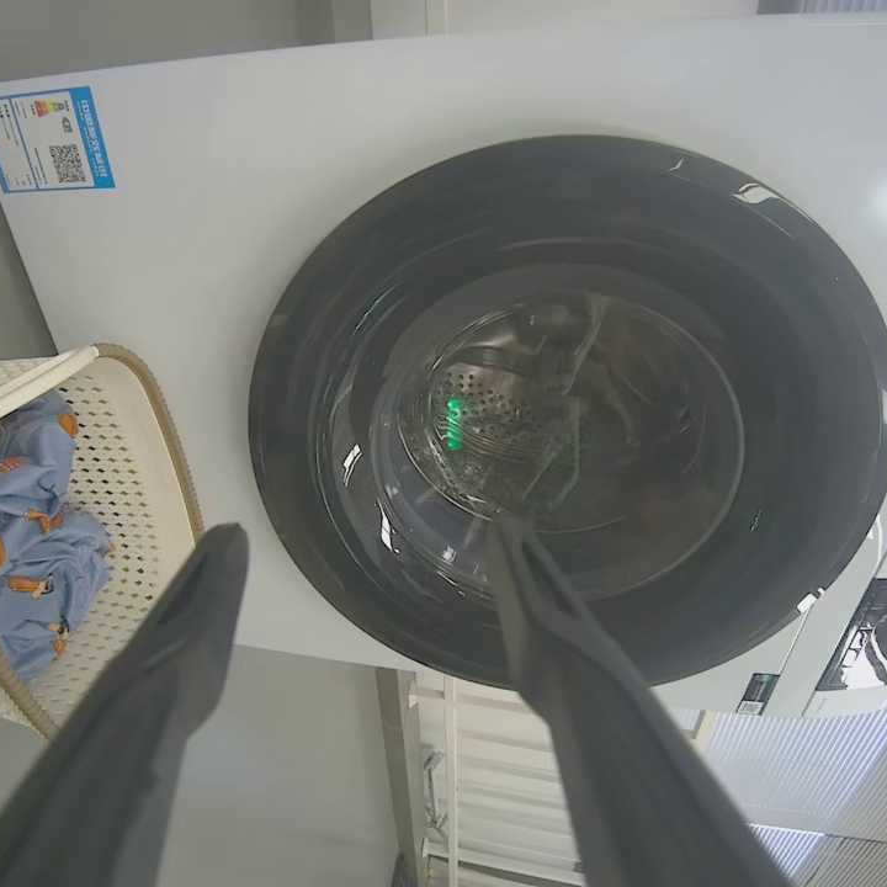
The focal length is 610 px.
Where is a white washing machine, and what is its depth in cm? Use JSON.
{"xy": [672, 287], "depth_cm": 39.6}
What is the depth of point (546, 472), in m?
0.56
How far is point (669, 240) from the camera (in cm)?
36.7
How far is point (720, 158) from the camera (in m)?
0.35
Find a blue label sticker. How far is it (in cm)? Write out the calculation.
Location: (42, 133)
Edge pixels: (37, 93), (49, 190)
Size in pixels = √((49 - 37)² + (190 - 93)²) = 98 px
Actual size ≈ 6.7 cm
Distance from the camera = focal length × actual size / size in pixels = 610 × 6.7 / 98 = 41.7 cm
